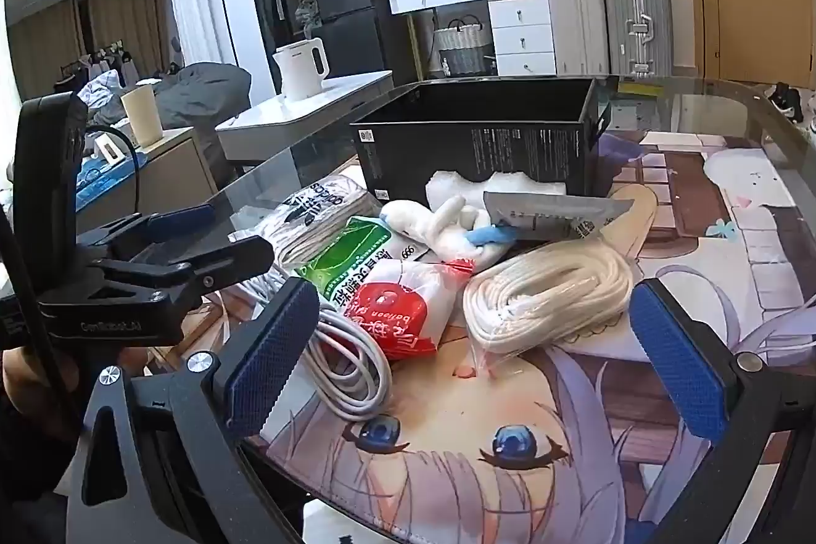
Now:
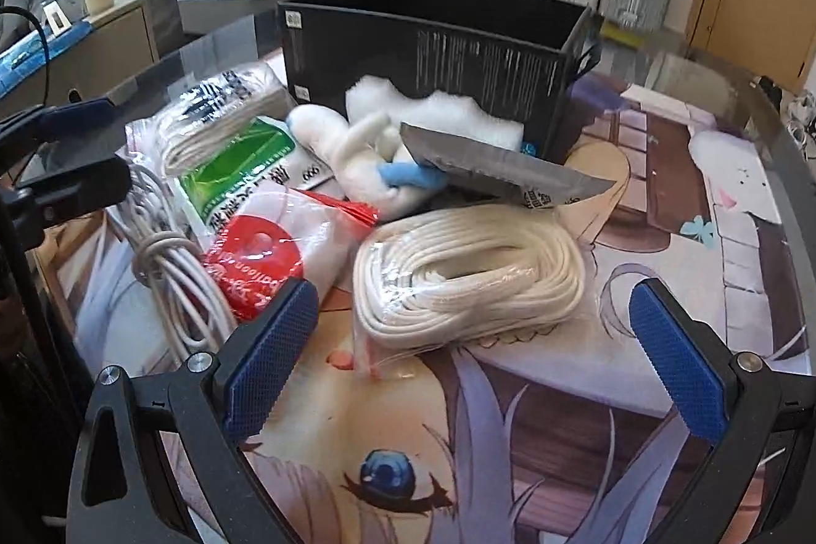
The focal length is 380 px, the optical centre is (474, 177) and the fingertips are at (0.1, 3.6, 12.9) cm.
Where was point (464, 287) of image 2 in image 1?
[545, 297]
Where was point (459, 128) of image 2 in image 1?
[519, 190]
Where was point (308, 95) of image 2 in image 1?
[387, 195]
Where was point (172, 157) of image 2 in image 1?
[283, 256]
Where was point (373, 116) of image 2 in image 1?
[452, 199]
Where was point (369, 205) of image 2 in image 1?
[465, 259]
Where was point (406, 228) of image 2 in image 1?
[496, 272]
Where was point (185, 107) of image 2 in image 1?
[284, 215]
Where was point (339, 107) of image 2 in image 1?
[420, 198]
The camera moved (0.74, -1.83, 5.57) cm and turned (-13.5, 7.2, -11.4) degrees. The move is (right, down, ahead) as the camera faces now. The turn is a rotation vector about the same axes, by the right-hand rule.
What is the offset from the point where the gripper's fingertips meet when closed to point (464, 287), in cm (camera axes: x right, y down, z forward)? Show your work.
In image 1: (545, 297)
Lens distortion: small
Corrected for the turn = (545, 297) rotated by (13.5, -7.2, 11.4) degrees = (479, 210)
Disparity in y = 210 - 287 = -77 px
Pixels from centre = 210 - 177 = 33 px
Depth = (focal length * move down - pixels from centre * move ahead) / disparity = (380 * (-1.83) - 33 * 5.57) / (-77) = (-695.4 - 183.81) / (-77) = -879.21 / (-77) = 11.4 cm
Right of the camera = (x - centre x) * depth / focal length = (464 - 474) * 11.4 / 380 = -0.3 cm
Down from the camera = (y - centre y) * depth / focal length = (287 - 177) * 11.4 / 380 = 3.3 cm
Offset = (right, down, depth) - fingertips = (-0.3, 3.3, 11.4) - (0.1, 3.6, 12.9) = (-0.4, -0.3, -1.5) cm
Between the fingers? yes
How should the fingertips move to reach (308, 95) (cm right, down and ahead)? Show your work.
In image 1: (387, 195)
Lens distortion: too large to triangulate
Depth: about 22.8 cm
Right of the camera: about -10.9 cm
Down from the camera: about -5.4 cm
Offset = (right, down, depth) - fingertips = (-10.9, -5.4, 22.8) - (0.1, 3.6, 12.9) = (-11.0, -9.0, 9.9) cm
Between the fingers? no
